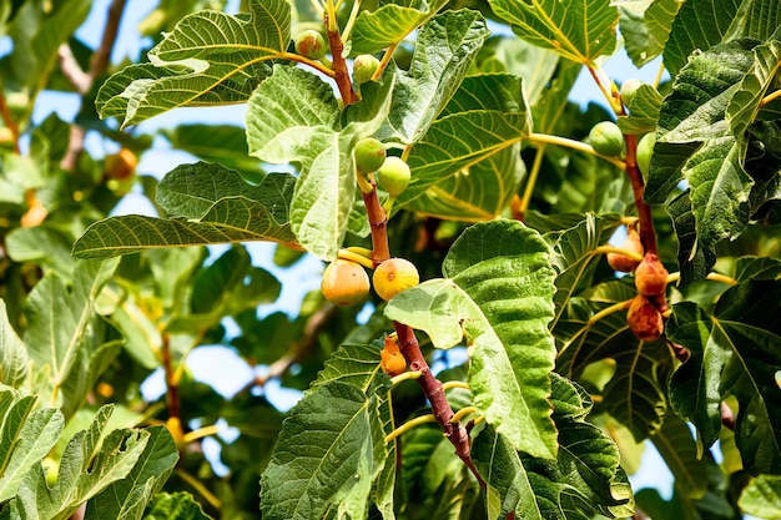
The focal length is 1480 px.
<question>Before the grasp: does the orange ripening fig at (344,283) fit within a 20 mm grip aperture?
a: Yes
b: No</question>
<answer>b: No</answer>
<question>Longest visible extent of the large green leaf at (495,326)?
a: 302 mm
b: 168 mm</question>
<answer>b: 168 mm</answer>
